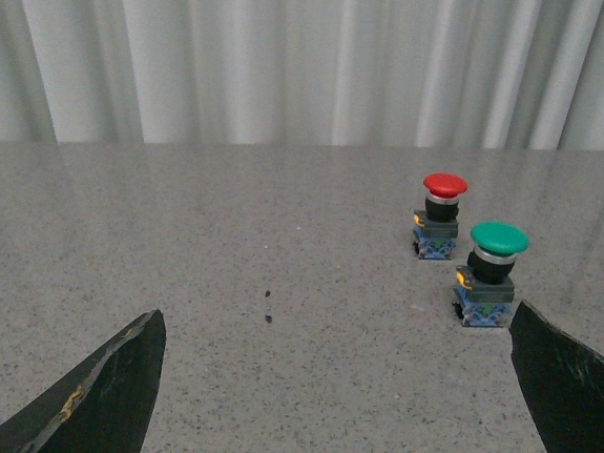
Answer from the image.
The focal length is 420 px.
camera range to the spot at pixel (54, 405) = 6.6 centimeters
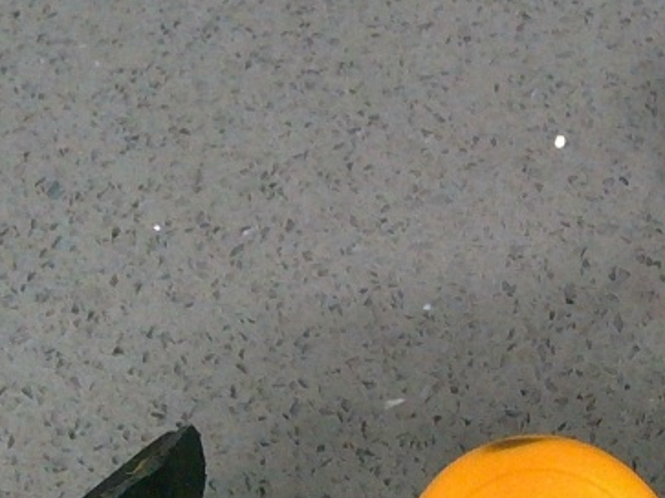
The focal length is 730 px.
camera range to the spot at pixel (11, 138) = 22.9 centimeters
